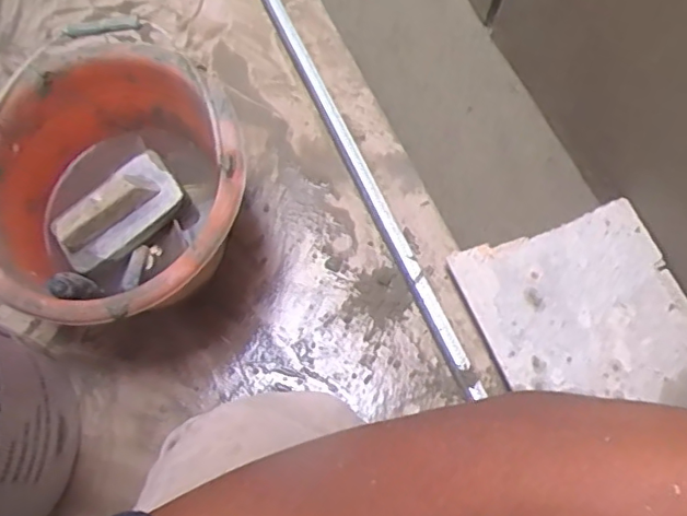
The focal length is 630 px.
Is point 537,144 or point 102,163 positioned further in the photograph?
point 537,144

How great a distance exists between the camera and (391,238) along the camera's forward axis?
29.87 inches

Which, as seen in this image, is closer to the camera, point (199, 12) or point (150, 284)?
point (150, 284)

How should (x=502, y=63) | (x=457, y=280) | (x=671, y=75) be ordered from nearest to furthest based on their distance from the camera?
(x=671, y=75) → (x=457, y=280) → (x=502, y=63)

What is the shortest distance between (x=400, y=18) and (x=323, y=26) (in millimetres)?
134

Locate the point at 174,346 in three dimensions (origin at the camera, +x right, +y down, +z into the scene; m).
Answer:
(-0.199, 0.104, 0.747)

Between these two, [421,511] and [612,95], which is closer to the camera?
[421,511]

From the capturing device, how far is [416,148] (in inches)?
34.04

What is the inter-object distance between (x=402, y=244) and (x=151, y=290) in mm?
312

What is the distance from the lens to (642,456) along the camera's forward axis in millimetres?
181

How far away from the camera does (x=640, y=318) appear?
71.6 cm

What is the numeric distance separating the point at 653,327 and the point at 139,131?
628 mm

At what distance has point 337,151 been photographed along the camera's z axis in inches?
31.87

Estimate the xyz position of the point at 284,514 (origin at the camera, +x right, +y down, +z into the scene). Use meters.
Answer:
(-0.017, 0.075, 0.186)

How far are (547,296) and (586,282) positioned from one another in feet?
0.173

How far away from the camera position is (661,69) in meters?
0.639

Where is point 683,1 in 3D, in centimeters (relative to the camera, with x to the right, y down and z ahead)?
(30.2, -22.8, 56.4)

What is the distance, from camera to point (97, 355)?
748mm

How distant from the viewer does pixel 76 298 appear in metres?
0.567

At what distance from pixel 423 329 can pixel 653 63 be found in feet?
1.220

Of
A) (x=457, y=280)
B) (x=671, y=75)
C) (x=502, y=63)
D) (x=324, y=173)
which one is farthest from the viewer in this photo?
(x=502, y=63)

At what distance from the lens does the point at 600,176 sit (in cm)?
80.9

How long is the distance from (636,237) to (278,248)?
0.425m
